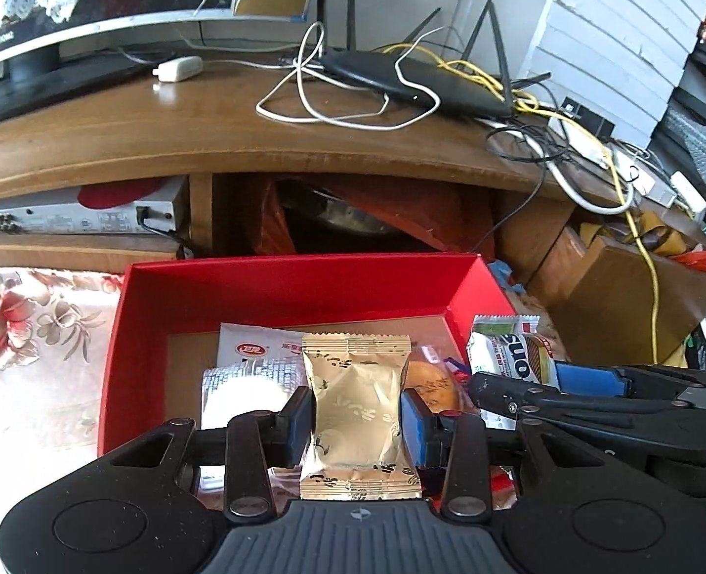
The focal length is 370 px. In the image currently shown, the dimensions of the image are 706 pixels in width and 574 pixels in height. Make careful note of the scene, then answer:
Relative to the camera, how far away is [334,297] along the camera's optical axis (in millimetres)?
293

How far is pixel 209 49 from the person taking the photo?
0.49 meters

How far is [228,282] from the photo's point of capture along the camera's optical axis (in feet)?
0.84

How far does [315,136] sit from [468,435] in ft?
0.82

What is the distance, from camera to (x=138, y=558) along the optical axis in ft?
0.13

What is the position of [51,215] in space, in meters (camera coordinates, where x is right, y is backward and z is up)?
(-0.294, -0.267, 0.076)

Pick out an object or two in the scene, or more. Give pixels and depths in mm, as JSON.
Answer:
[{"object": "gold packet", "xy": [356, 414], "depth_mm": 145}, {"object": "red box", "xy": [292, 288], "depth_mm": 276}]

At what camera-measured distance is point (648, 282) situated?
369 mm

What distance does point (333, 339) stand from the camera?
16.3cm

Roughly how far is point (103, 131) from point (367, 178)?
0.884 ft

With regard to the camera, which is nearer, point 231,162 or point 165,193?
point 231,162

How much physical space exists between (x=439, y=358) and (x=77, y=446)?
266 mm

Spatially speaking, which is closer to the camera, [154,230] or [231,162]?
[231,162]

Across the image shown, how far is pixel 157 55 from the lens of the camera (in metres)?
0.39

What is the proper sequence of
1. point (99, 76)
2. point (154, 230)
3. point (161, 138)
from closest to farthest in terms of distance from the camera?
point (161, 138)
point (154, 230)
point (99, 76)

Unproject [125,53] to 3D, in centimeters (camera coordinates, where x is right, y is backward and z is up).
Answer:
(-32.8, -37.9, 34.5)

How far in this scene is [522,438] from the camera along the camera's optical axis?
3.30 inches

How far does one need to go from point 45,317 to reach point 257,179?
0.24 metres
